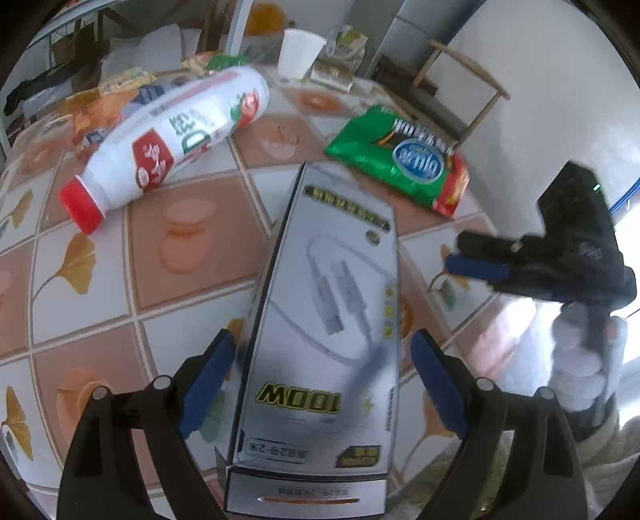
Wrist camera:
Q: What's the camera's distance to the spot at pixel (334, 234)?
a. 0.128 m
b. 0.237 m
A: a. 0.128 m
Q: How far off is the spot at pixel (361, 175) from whoever took this picture?
a. 0.378 m
b. 0.231 m
A: b. 0.231 m
Q: At what distance from the camera does the spot at pixel (233, 294) appear?
a. 0.245 m
b. 0.043 m
c. 0.137 m
d. 0.077 m
A: c. 0.137 m
Q: What is the distance between the camera and the spot at pixel (380, 88)?
a. 0.200 m
b. 0.945 m
c. 0.092 m
d. 0.435 m
A: d. 0.435 m
Q: Out of the spot at pixel (439, 454) and the spot at pixel (337, 335), which is closer in?
a. the spot at pixel (439, 454)
b. the spot at pixel (337, 335)
A: b. the spot at pixel (337, 335)
Q: Camera distance of the spot at pixel (137, 249)?
a. 0.078 m
b. 0.210 m
c. 0.127 m
d. 0.345 m
A: c. 0.127 m
Q: Measure how far the spot at pixel (233, 294) and the spot at pixel (380, 88) are from each other.
a. 0.135 m
b. 0.549 m
c. 0.272 m
d. 1.104 m
A: b. 0.549 m
